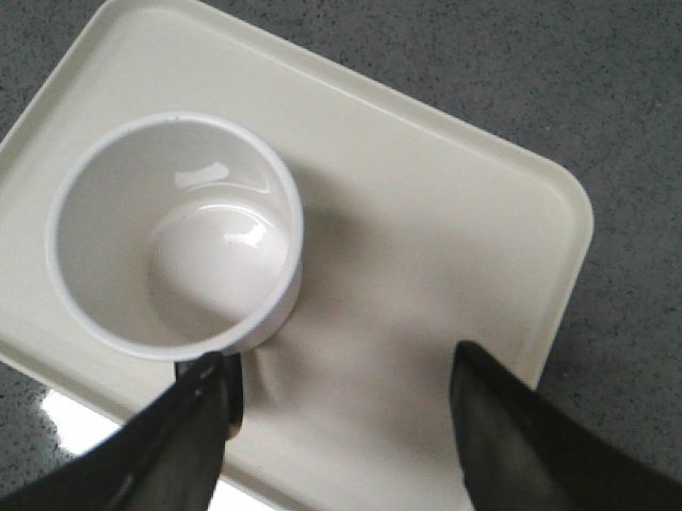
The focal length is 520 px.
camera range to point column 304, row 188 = 29.3 centimeters
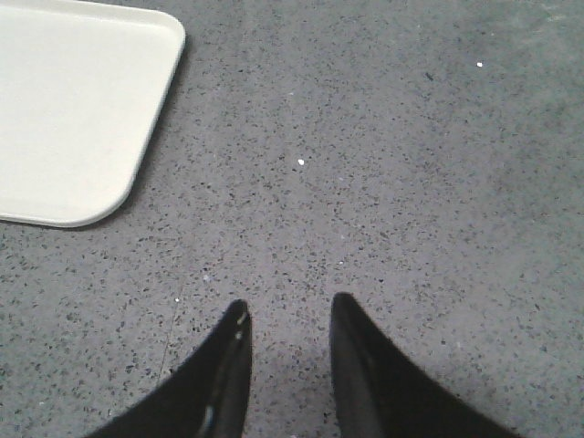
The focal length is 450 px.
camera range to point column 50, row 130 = 32.3 centimeters
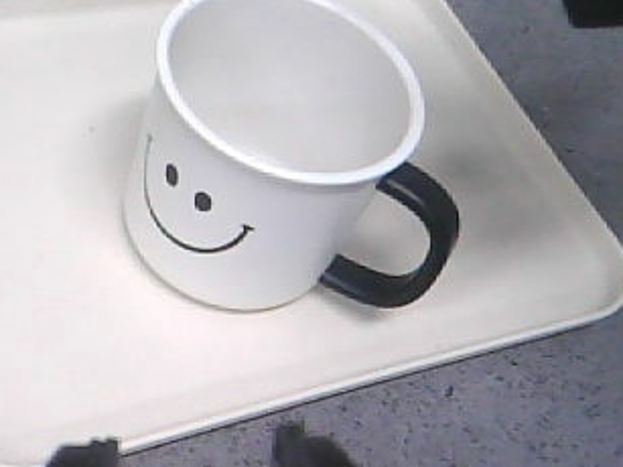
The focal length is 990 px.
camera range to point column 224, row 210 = 32.3 centimeters
